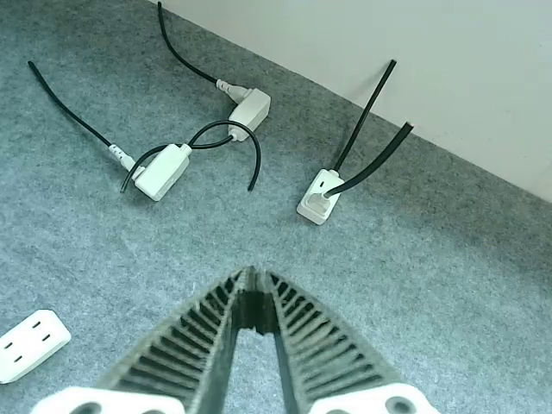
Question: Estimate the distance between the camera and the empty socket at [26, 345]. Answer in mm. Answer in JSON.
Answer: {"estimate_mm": 290}

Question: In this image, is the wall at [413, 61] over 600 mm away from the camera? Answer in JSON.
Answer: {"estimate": false}

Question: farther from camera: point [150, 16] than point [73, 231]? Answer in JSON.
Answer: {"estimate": true}

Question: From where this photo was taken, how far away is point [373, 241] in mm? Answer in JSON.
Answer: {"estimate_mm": 393}

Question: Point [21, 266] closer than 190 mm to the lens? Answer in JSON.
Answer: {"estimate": false}

